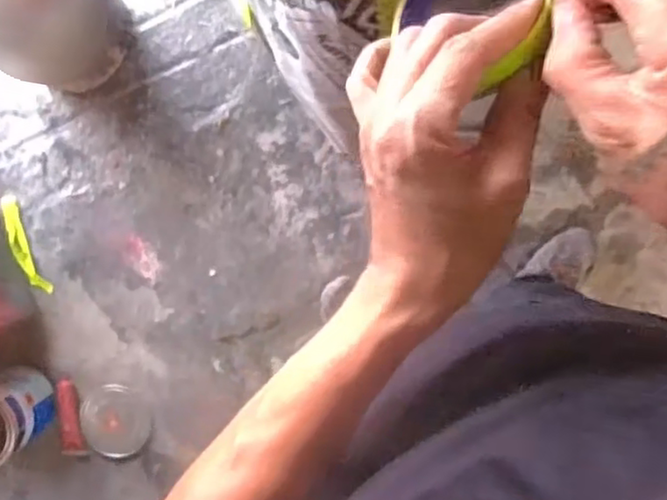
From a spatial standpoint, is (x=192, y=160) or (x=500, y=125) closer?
(x=500, y=125)

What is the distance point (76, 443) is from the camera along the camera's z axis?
1348 millimetres

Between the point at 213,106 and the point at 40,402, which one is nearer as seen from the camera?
the point at 40,402

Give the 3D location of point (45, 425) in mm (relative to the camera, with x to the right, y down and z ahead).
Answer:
(-612, 372, 1296)

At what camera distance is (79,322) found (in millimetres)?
1324

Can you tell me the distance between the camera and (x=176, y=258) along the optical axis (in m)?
1.325

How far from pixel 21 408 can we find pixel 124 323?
27.3 cm

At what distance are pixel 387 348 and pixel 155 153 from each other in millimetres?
1104

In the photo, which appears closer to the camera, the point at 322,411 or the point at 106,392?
the point at 322,411

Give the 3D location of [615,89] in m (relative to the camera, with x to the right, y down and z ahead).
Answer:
(0.111, -0.063, 0.286)

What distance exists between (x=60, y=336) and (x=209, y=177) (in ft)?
1.515

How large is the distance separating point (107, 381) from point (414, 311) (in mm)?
1154

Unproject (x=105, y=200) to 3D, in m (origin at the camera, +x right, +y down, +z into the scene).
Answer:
(-0.478, -0.104, 1.331)

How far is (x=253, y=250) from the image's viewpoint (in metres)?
1.327

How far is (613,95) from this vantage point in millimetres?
287

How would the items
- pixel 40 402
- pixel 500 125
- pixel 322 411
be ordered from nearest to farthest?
pixel 500 125
pixel 322 411
pixel 40 402

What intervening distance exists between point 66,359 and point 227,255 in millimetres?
410

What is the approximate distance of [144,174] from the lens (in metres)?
1.325

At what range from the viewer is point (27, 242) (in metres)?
1.324

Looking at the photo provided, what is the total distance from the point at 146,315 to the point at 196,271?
0.470 ft

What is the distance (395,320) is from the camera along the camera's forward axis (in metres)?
0.330

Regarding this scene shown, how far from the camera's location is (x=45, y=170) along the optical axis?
1345 millimetres

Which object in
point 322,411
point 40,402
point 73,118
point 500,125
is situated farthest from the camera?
point 73,118
